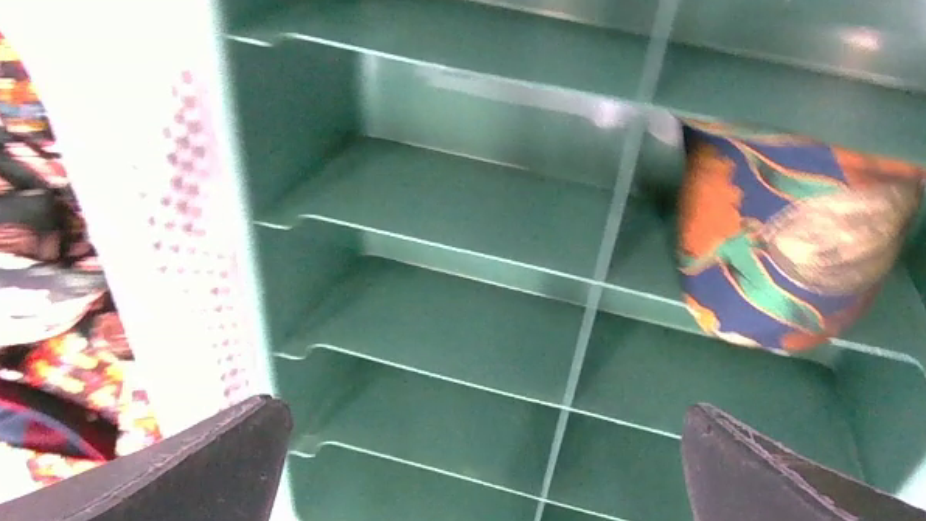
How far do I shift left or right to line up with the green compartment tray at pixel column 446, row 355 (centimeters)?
left: 1.9 centimeters
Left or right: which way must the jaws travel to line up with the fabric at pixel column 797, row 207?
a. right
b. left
a.
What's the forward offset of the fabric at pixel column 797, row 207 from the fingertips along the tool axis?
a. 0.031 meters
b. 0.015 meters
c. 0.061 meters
c.
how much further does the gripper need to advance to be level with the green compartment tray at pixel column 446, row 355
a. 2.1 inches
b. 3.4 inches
b.
